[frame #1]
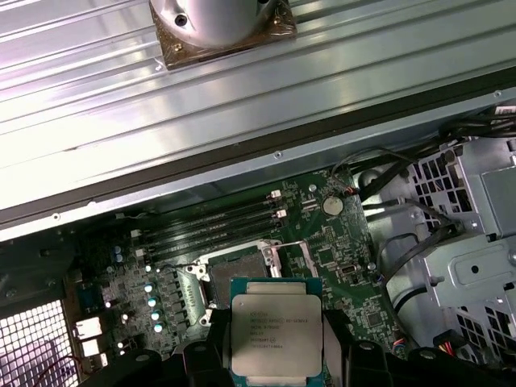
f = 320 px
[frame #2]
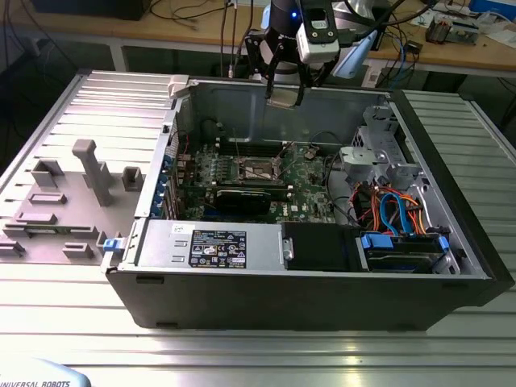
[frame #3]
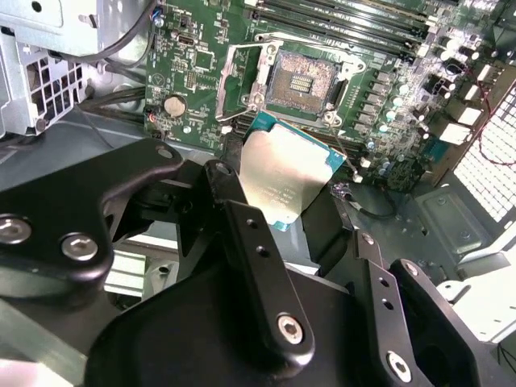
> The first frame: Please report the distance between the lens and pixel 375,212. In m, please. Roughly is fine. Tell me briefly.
Looking through the camera, pixel 375,212 is about 0.35 m away.
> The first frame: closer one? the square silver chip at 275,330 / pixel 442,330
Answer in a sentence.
Of the square silver chip at 275,330 and pixel 442,330, nearest the camera position is the square silver chip at 275,330.
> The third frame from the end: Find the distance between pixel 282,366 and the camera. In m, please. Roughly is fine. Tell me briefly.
Along the camera's viewing axis, pixel 282,366 is 0.14 m out.
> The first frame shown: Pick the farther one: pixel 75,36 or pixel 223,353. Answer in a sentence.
Of pixel 75,36 and pixel 223,353, the one with the larger depth is pixel 75,36.
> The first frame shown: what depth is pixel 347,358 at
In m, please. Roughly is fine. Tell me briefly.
The image puts pixel 347,358 at a depth of 0.10 m.
